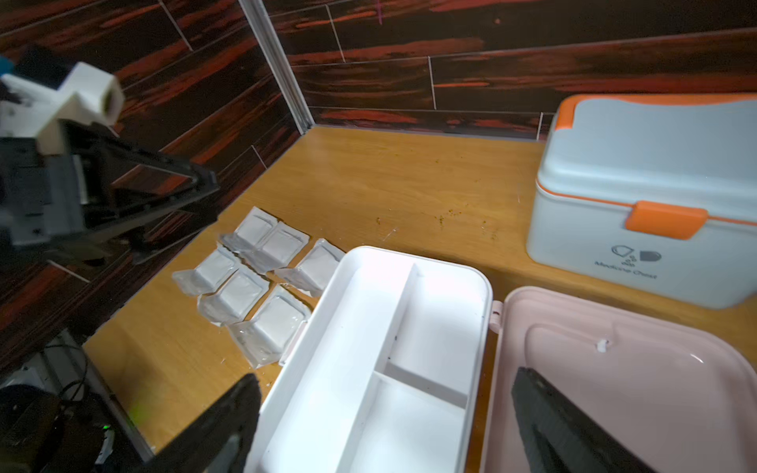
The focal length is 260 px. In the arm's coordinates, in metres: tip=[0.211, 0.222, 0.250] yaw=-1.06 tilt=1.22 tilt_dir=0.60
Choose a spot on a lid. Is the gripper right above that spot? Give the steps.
Lid: pixel (658, 148)
Going straight down, the gripper lands at: (429, 441)
Offset right in the image ≈ 0.240 m
Offset up in the image ≈ 0.198 m
Image right, in the arm's axes = (cos(yaw), sin(yaw)) = (cos(-1.06), sin(-1.06)) = (0.489, -0.872)
Image up, in the arm's axes = (-sin(yaw), cos(yaw)) = (0.872, 0.489)
Move = offset right × image right + offset up × image up = 0.240 × (0.489, -0.872) + 0.198 × (0.872, 0.489) = (0.290, -0.112) m
New position = tip + move = (0.211, 0.222) + (0.290, -0.112) = (0.501, 0.110) m
Length of the move = √(0.290² + (-0.112)²) = 0.311 m
Lined up (within 0.02 m)? 0.311 ≥ 0.02, so no
